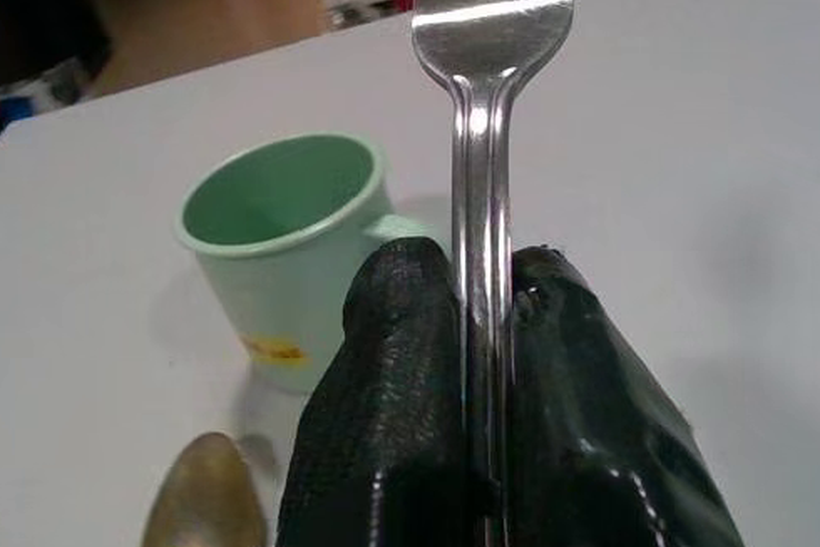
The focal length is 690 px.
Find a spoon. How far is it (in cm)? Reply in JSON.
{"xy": [201, 546], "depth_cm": 23.5}
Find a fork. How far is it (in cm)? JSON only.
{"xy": [487, 9], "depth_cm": 11.9}
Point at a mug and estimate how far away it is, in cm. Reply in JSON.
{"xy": [288, 251], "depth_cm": 24.7}
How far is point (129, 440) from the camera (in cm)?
30.0
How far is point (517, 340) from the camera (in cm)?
7.7
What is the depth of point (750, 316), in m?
0.28
